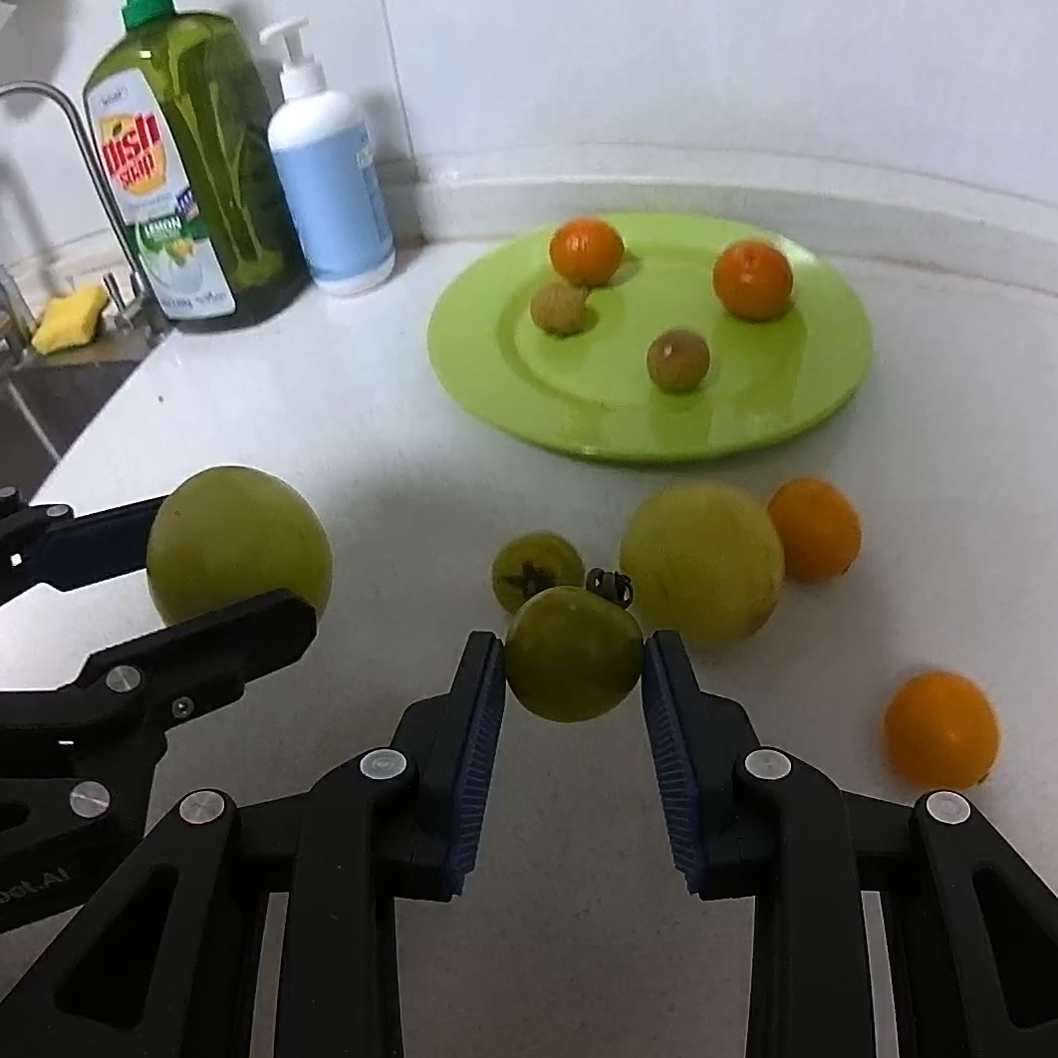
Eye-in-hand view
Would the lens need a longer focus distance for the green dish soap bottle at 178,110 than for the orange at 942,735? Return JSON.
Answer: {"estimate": "yes"}
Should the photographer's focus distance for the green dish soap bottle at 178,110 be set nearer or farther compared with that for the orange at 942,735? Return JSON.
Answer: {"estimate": "farther"}
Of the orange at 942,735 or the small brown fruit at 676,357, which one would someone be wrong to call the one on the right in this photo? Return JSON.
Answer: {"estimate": "the small brown fruit"}
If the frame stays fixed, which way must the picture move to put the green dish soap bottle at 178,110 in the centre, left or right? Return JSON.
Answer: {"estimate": "right"}
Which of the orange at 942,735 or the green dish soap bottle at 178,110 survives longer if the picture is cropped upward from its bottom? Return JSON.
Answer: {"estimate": "the green dish soap bottle"}
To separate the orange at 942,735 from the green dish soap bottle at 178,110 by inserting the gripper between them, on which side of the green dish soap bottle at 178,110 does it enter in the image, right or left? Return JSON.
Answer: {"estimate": "right"}
